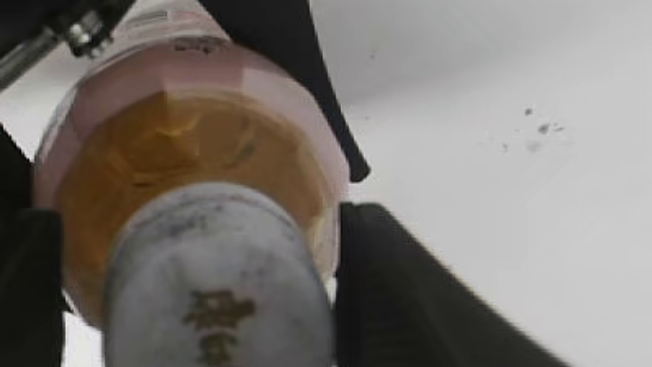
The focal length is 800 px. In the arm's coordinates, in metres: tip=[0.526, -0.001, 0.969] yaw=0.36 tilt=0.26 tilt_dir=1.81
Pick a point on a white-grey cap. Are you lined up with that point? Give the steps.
White-grey cap: pixel (213, 335)
Spot straight below the gripper: (204, 267)
Error right in the picture ≈ 0.000 m
Error up in the picture ≈ 0.002 m
Picture right, in the arm's axes = (cos(yaw), sin(yaw)) = (cos(0.36), sin(0.36)) = (0.936, 0.352)
Picture up, in the arm's axes = (-sin(yaw), cos(yaw)) = (-0.352, 0.936)
Move = error right × picture right + error up × picture up = 0.000 × (0.936, 0.352) + 0.002 × (-0.352, 0.936) = (-0.001, 0.002) m
New position = tip + move = (0.526, -0.001) + (-0.001, 0.002) = (0.525, 0.001) m
Length of the move = √((-0.001)² + 0.002²) = 0.002 m
Lined up (within 0.02 m)? 0.002 < 0.02, so yes
